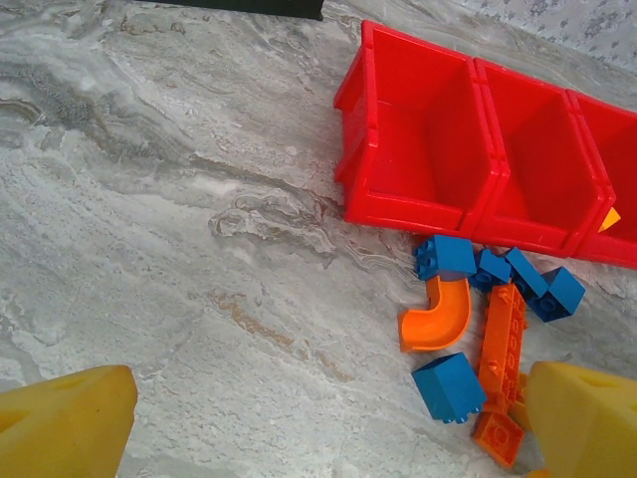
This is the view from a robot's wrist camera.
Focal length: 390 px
Input: If someone wants to set a spoon beside the long orange brick @ <504, 339> on the same side as the gripper, which side, left or right, in the camera's view should they use?
Output: Left.
Input: Which way, left or right, should the robot turn its wrist to bring the red tray @ <418, 205> to the middle of the picture?
Output: Right.
